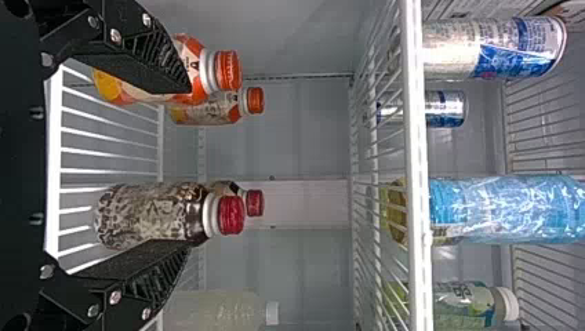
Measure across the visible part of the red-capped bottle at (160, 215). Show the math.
Actual span ≈ 13.4 cm
Edge pixels: (95, 217), (243, 213)
Apparent span = √((243 − 95)² + (217 − 213)²) = 148 px
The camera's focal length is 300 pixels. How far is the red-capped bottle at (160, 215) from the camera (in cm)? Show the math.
Distance from the camera = focal length × actual span ÷ apparent span = 300 × 13.4 ÷ 148 = 27.2 cm
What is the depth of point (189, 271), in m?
0.529
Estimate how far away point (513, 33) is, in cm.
25.1
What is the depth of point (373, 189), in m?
0.379
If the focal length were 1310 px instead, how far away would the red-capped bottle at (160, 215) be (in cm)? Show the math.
Distance from the camera = focal length × actual span ÷ apparent span = 1310 × 13.4 ÷ 148 = 118.6 cm
